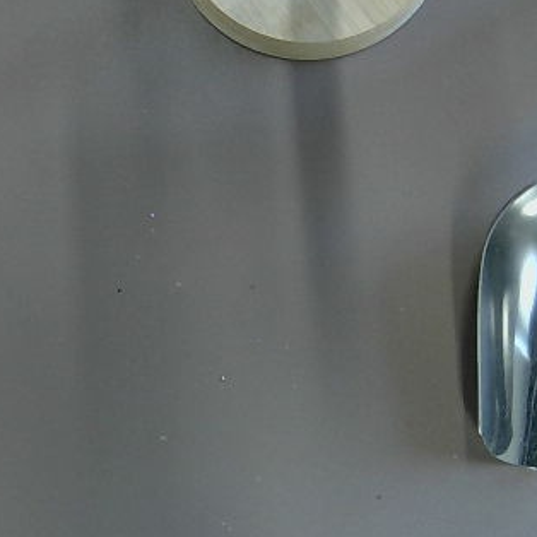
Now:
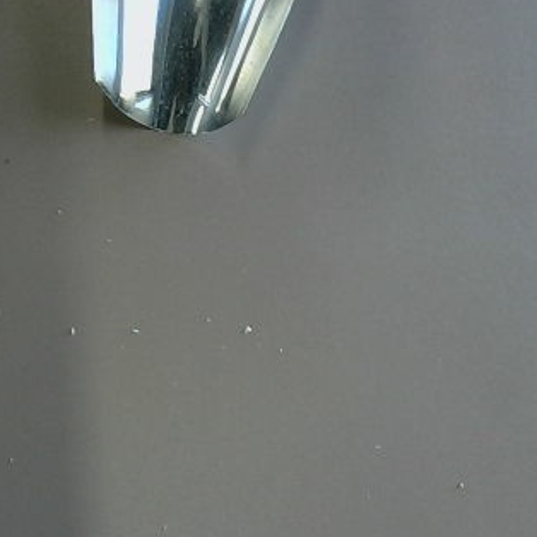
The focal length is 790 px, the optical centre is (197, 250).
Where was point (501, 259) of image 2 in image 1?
out of view
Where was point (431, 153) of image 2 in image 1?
out of view
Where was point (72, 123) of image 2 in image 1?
[439, 460]
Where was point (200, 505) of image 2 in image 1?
out of view
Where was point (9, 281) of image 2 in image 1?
out of view
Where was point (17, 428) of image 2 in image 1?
out of view
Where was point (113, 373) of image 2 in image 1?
out of view
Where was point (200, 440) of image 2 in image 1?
out of view
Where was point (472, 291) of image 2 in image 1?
out of view
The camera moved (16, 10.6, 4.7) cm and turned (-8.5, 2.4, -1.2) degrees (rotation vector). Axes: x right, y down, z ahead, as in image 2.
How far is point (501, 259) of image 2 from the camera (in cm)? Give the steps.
In image 1: out of view, so can't triangulate
Depth ≈ 36.3 cm
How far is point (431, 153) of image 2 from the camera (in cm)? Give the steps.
In image 1: out of view, so can't triangulate
Depth ≈ 36.2 cm
